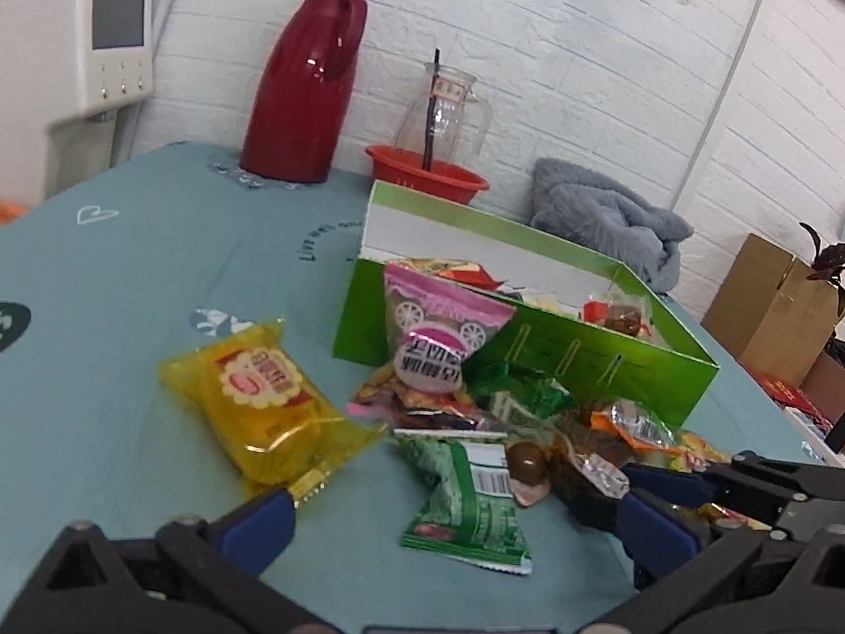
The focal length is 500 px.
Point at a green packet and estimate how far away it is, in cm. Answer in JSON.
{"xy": [467, 495], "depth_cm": 21.3}
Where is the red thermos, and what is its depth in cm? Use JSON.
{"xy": [305, 80], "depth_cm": 54.0}
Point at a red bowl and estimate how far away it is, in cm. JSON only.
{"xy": [423, 178], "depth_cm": 60.6}
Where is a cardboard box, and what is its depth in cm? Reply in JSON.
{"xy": [766, 308], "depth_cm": 83.2}
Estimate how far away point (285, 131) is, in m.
0.570
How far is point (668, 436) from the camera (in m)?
0.289
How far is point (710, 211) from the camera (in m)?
0.861
